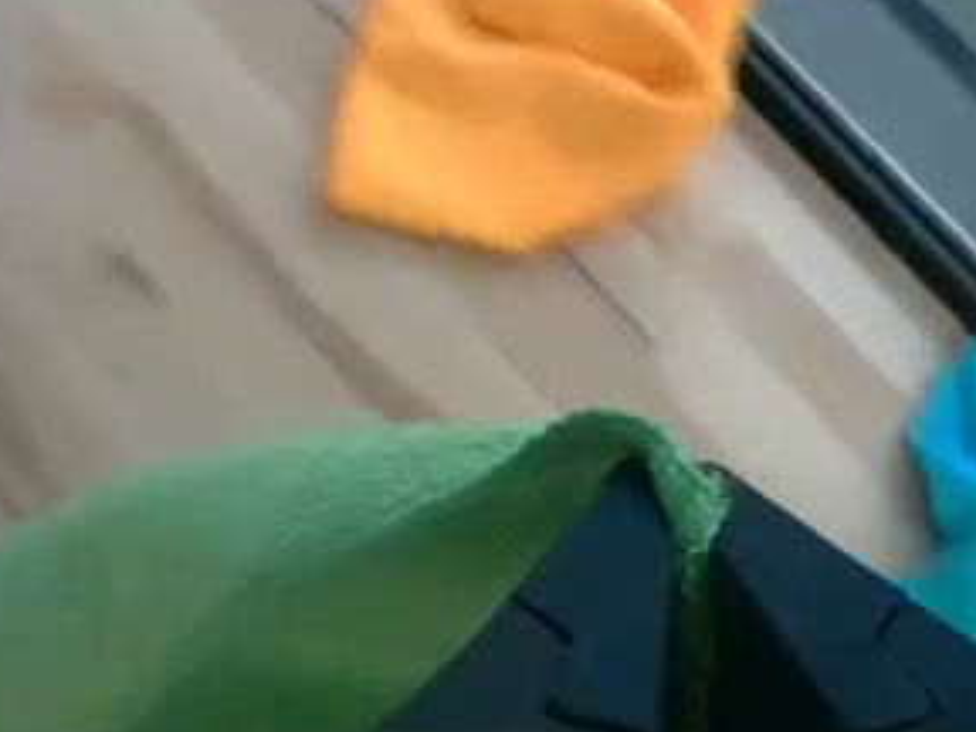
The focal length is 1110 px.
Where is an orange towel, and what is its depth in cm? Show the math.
Pixel: (550, 35)
Edge pixels: (371, 7), (728, 83)
Apparent size = sqrt((728 - 371)**2 + (83 - 7)**2) = 365 px
Real size ~ 16.2 cm
Depth = focal length * real size / apparent size = 1110 * 16.2 / 365 = 49.3 cm
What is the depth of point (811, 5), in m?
1.859
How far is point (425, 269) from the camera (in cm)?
45.3
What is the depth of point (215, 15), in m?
0.475
